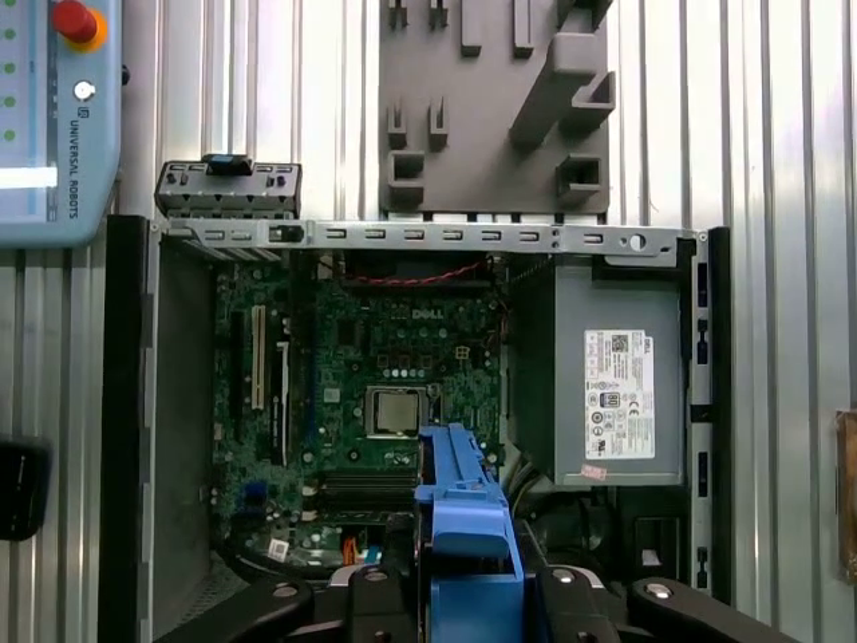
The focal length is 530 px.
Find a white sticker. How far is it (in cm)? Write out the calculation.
Position in the image: (616, 389)
Endpoints: (619, 330), (619, 458)
Size in the image = 458 - 330 = 128 px
Physical size: about 7.7 cm
Depth = focal length * physical size / size in the image = 530 * 7.7 / 128 = 31.9 cm
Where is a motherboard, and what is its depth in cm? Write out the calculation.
Position in the image: (390, 389)
Endpoints: (213, 412), (499, 416)
Size in the image = sqrt((499 - 213)^2 + (416 - 412)^2) = 286 px
Physical size: about 24.3 cm
Depth = focal length * physical size / size in the image = 530 * 24.3 / 286 = 45.0 cm
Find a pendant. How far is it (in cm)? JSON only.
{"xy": [54, 121], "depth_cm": 42.5}
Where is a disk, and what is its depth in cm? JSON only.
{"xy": [462, 529], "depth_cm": 11.9}
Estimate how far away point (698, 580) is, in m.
0.307
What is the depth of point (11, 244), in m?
0.428
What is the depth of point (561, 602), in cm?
9.9
